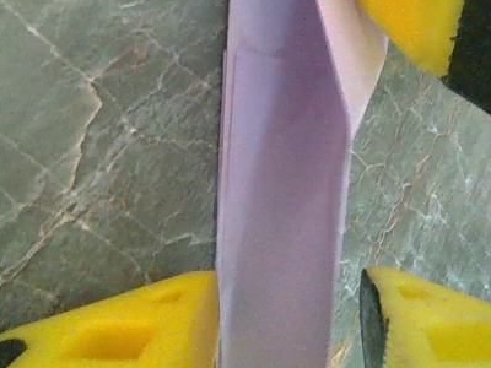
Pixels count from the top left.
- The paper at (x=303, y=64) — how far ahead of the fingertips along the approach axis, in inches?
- 1.6 in
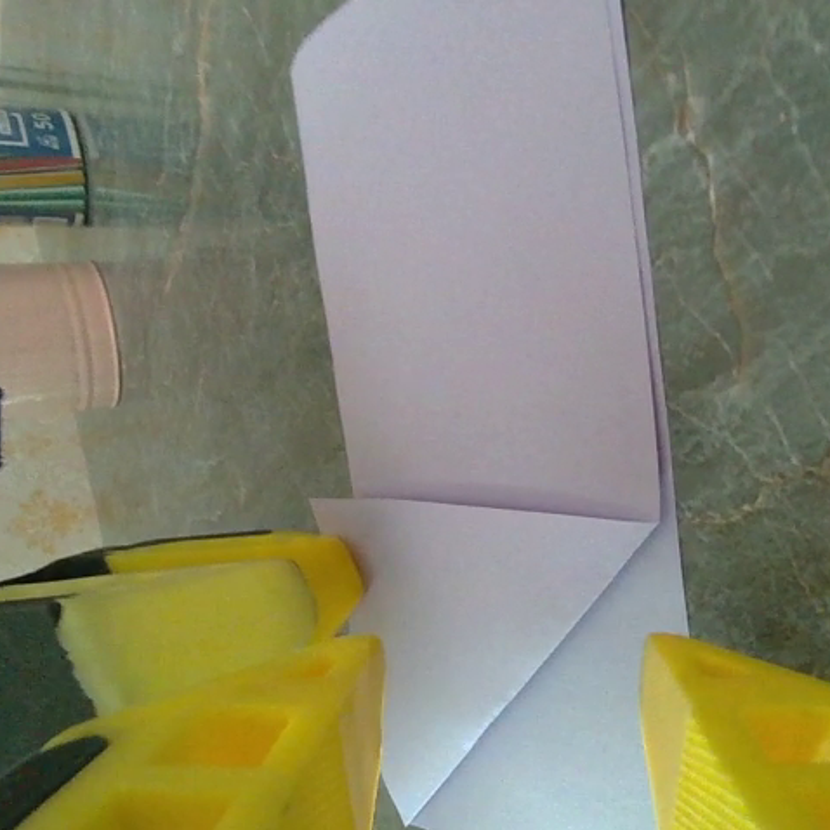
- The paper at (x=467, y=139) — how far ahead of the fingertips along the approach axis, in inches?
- 2.6 in
